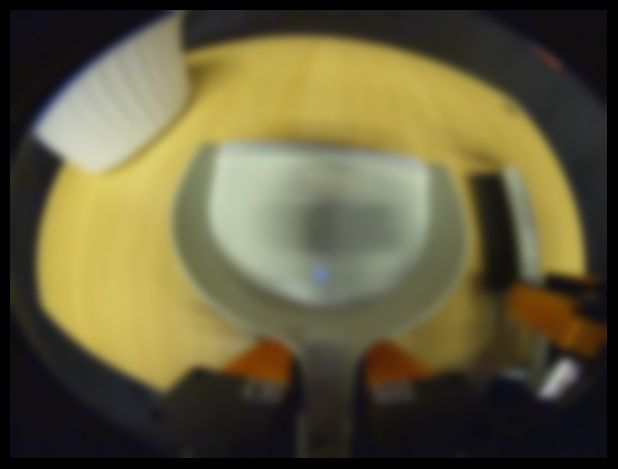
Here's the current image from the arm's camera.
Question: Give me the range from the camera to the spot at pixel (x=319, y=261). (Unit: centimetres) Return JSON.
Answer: {"answer_cm": 13.8}

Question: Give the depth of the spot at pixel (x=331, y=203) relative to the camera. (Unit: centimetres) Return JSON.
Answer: {"answer_cm": 14.5}

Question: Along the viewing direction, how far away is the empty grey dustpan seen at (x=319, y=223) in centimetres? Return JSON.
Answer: {"answer_cm": 14.3}

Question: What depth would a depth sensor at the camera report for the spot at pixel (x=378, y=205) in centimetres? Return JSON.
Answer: {"answer_cm": 14.5}

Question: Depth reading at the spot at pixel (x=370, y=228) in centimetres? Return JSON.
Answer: {"answer_cm": 14.2}

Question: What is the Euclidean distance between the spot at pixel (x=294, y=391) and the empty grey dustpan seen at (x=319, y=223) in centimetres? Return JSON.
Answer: {"answer_cm": 11.3}

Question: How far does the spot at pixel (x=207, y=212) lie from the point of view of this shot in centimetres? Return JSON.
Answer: {"answer_cm": 14.3}

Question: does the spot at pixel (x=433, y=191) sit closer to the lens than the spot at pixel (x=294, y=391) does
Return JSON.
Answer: {"answer": false}

